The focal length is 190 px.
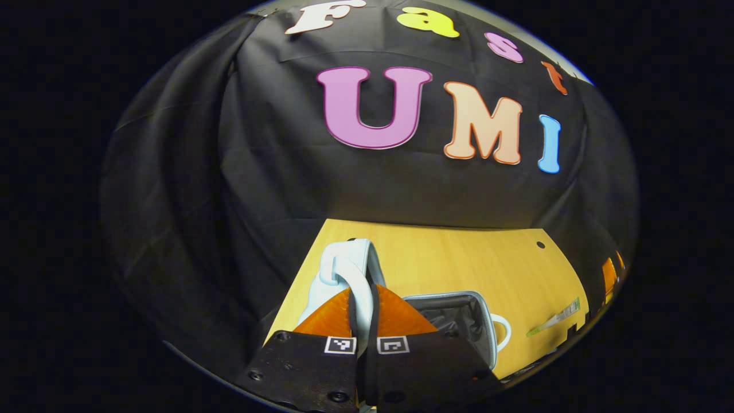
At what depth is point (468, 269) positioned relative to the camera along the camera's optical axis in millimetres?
504

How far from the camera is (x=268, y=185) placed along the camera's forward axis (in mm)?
649

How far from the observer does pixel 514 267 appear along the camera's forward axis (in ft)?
1.573

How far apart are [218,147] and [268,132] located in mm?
235

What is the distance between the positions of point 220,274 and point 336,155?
28.39 inches

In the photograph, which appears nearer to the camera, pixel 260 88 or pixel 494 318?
pixel 494 318

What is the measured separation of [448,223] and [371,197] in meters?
0.334

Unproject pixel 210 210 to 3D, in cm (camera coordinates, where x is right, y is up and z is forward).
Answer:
(-59.6, -0.3, 50.6)

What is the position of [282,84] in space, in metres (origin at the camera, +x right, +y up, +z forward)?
(-0.278, 0.472, 0.418)

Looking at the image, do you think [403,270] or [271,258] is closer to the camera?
[403,270]

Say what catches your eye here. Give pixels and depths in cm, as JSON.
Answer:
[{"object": "wooden table", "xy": [459, 264], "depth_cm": 52.8}, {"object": "suitcase lid", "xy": [338, 281], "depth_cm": 15.0}]

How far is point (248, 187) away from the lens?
2.067 ft

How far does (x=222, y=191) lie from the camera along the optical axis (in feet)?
1.872

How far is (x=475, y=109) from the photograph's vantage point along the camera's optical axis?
1.367 feet

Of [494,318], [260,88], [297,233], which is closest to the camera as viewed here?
[494,318]

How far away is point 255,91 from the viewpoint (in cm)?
42.7

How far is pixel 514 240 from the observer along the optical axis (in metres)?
0.616

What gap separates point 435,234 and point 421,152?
355 mm
